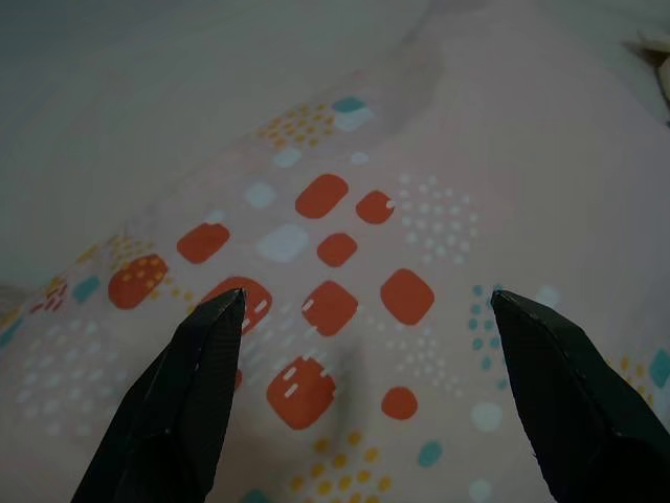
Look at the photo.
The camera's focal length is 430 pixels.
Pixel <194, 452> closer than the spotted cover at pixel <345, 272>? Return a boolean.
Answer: True
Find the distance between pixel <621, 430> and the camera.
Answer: Approx. 0.063 m
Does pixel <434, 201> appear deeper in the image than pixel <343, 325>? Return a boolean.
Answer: True
